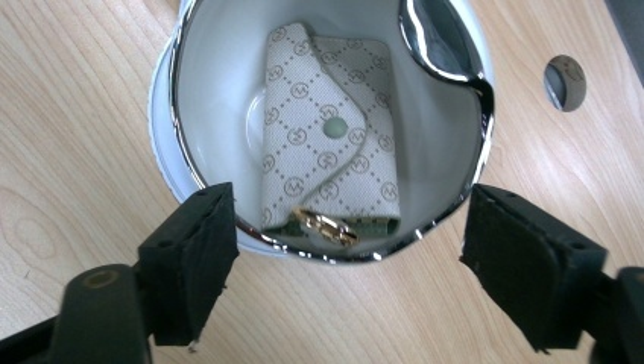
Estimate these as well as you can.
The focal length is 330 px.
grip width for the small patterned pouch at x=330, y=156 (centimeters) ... 5.9
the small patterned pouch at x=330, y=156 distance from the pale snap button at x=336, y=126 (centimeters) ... 1.5
